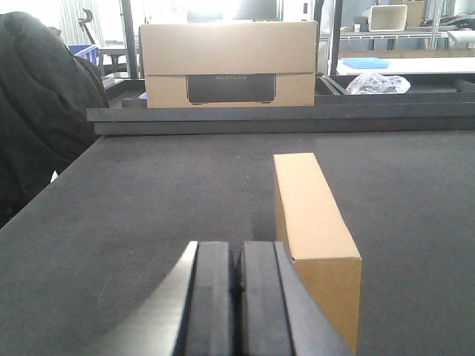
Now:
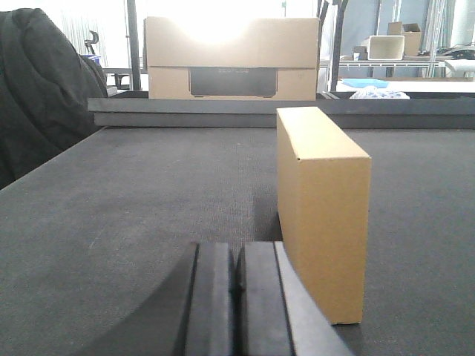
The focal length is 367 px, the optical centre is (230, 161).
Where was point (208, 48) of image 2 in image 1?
[206, 55]
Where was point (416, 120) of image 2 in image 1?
[415, 122]
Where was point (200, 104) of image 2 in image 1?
[199, 113]
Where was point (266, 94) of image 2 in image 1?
[265, 100]
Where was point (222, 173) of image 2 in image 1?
[222, 198]
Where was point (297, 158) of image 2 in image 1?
[293, 258]
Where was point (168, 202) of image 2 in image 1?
[171, 238]
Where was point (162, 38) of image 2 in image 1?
[159, 47]
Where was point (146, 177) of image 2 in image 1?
[149, 204]
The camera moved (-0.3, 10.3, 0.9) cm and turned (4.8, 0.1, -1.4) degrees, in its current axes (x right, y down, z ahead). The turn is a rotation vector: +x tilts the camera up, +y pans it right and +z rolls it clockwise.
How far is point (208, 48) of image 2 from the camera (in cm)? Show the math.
Same point in image 1: (206, 55)
Lens distortion: small
Without the rotation = (206, 55) rotated by (-4.8, -0.1, 1.4) degrees = (208, 87)
Parallax in y = 87 - 48 = 39 px
Pixels from centre = 87 - 161 = -74 px
Depth = (focal length * move down - pixels from centre * move ahead) / parallax = (367 * 10.3 - (-74) * 0.9) / 39 = (3780.1 - (-66.6)) / 39 = 3846.7 / 39 = 98.6 cm
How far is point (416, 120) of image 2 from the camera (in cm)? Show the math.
Same point in image 1: (415, 122)
Lens distortion: small
Without the rotation = (415, 122) rotated by (-4.8, -0.1, 1.4) degrees = (414, 157)
Parallax in y = 157 - 120 = 37 px
Pixels from centre = 157 - 161 = -4 px
Depth = (focal length * move down - pixels from centre * move ahead) / parallax = (367 * 10.3 - (-4) * 0.9) / 37 = (3780.1 - (-3.6)) / 37 = 3783.7 / 37 = 102.3 cm
